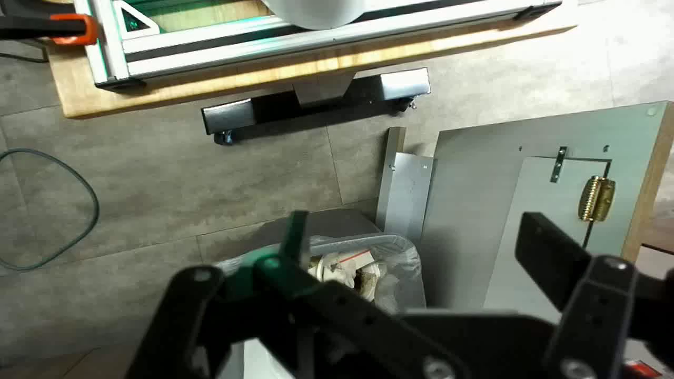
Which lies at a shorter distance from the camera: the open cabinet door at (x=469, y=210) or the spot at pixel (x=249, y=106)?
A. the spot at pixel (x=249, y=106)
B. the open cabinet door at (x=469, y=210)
B. the open cabinet door at (x=469, y=210)
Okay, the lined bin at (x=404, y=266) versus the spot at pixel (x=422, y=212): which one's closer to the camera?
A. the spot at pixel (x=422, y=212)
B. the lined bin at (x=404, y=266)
B. the lined bin at (x=404, y=266)
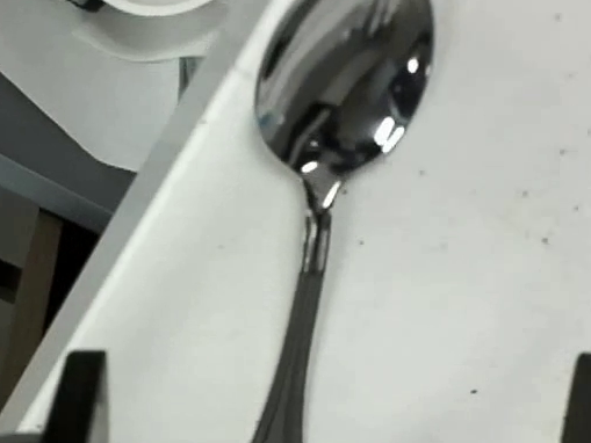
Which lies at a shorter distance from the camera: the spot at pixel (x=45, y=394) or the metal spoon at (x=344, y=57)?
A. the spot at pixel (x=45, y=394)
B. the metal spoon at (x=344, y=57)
B. the metal spoon at (x=344, y=57)
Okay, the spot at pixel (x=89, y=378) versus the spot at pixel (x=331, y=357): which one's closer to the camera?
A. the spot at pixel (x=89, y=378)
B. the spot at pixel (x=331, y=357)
A. the spot at pixel (x=89, y=378)
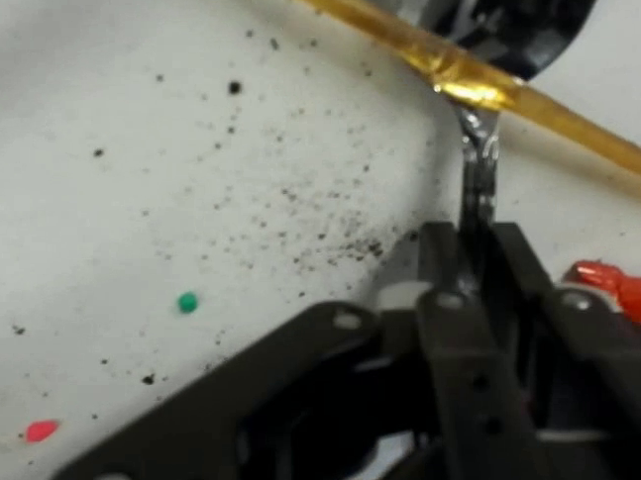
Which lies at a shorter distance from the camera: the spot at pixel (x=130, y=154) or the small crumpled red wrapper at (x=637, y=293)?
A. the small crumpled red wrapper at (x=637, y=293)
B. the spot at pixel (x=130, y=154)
B. the spot at pixel (x=130, y=154)
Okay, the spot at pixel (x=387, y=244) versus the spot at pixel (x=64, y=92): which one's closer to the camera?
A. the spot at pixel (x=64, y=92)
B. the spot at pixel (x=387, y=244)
A. the spot at pixel (x=64, y=92)
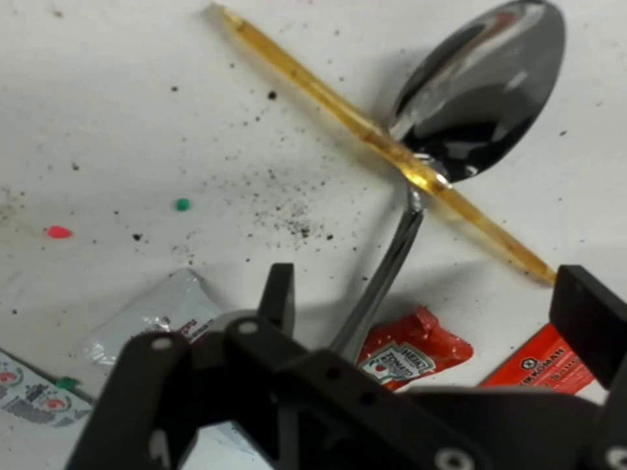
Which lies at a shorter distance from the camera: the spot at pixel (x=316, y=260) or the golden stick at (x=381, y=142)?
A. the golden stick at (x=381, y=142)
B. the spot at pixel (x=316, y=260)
A. the golden stick at (x=381, y=142)
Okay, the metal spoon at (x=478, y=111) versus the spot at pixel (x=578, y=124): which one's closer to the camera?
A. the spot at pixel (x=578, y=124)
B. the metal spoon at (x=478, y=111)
B. the metal spoon at (x=478, y=111)
